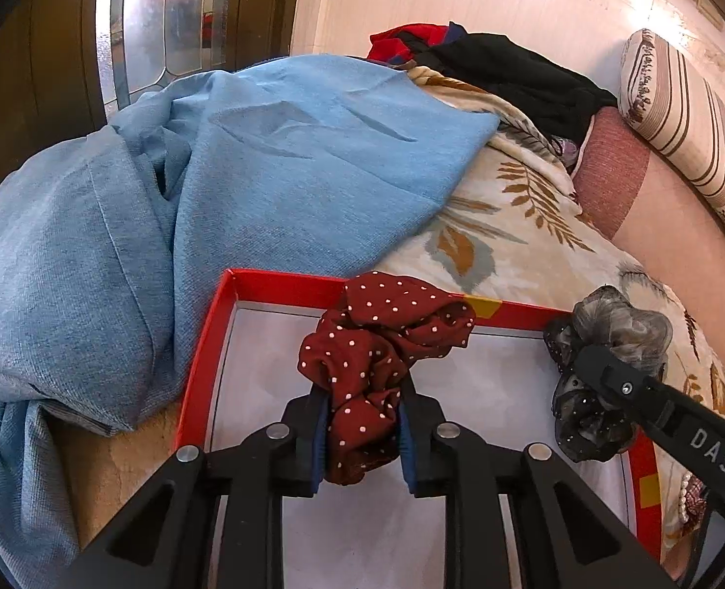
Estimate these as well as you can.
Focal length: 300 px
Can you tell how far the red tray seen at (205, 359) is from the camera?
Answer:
10.4 cm
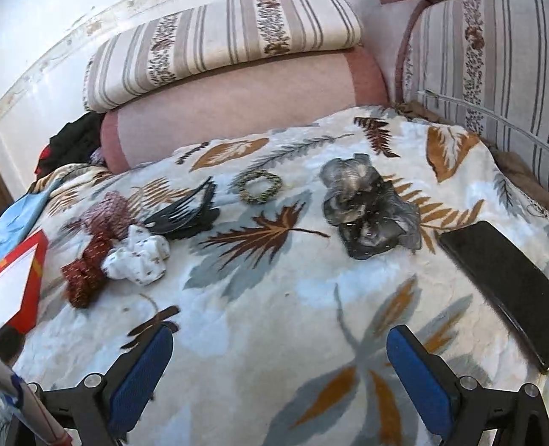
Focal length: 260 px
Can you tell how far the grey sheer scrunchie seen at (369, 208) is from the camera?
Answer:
20.9 cm
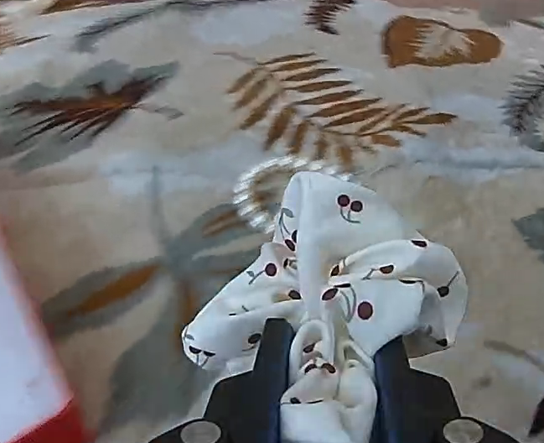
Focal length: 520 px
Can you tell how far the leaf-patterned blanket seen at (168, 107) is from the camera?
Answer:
34.6 cm
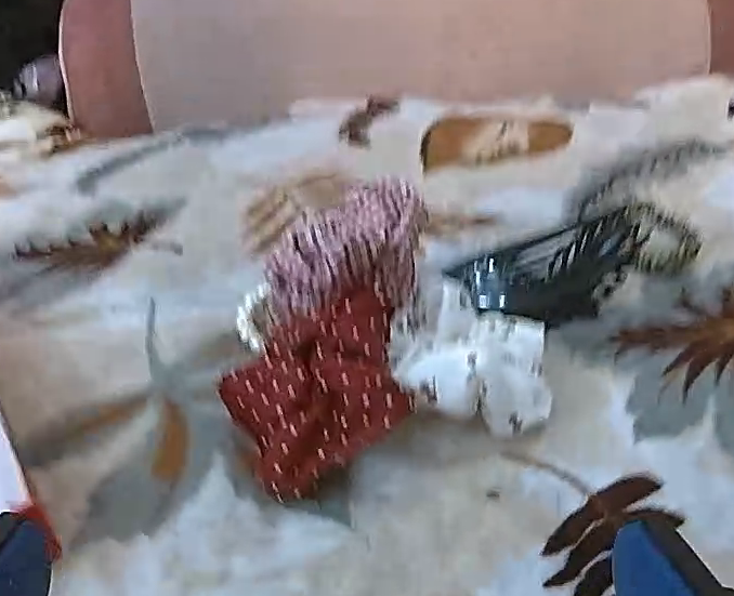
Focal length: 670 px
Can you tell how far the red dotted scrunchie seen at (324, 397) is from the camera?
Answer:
23.6 cm
